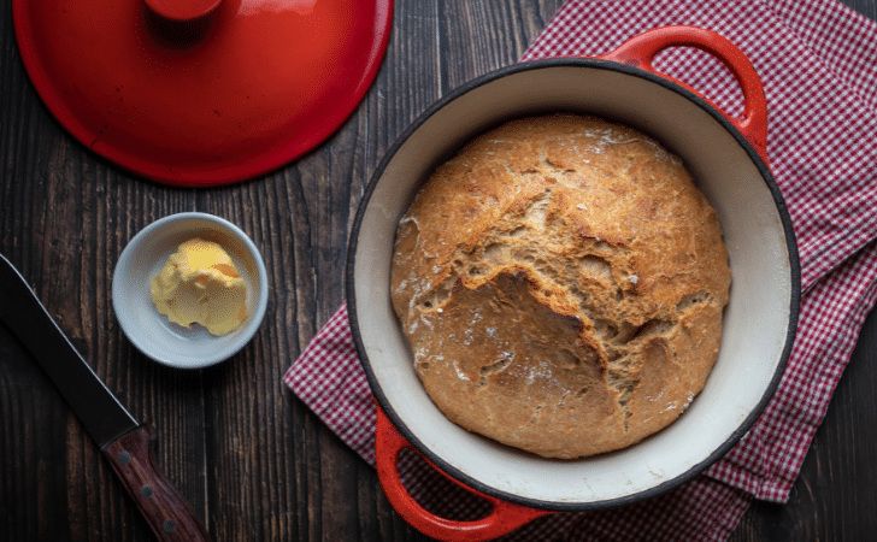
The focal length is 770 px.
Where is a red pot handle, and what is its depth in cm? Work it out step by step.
Location: (717, 49)
Edges: (642, 33), (766, 111)
Size in the image = √((766 − 642)² + (111 − 33)²) = 146 px
True size ≈ 7.8 cm
Depth = focal length × true size ÷ size in the image = 770 × 7.8 ÷ 146 = 41.1 cm
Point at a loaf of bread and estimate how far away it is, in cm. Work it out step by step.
Location: (560, 286)
Edges: (514, 122), (608, 449)
Size in the image = √((608 − 514)² + (449 − 122)²) = 340 px
True size ≈ 18.3 cm
Depth = focal length × true size ÷ size in the image = 770 × 18.3 ÷ 340 = 41.4 cm
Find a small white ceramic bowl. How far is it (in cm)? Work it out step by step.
Location: (157, 323)
Edges: (156, 360), (213, 216)
Size in the image = √((213 − 156)² + (360 − 216)²) = 155 px
True size ≈ 10.0 cm
Depth = focal length × true size ÷ size in the image = 770 × 10.0 ÷ 155 = 49.7 cm
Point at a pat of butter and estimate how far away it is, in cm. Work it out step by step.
Location: (201, 288)
Edges: (166, 261), (242, 320)
Size in the image = √((242 − 166)² + (320 − 261)²) = 96 px
True size ≈ 6.0 cm
Depth = focal length × true size ÷ size in the image = 770 × 6.0 ÷ 96 = 48.1 cm
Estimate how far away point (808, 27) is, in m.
0.486
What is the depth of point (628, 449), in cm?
43.6
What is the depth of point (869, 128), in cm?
47.4
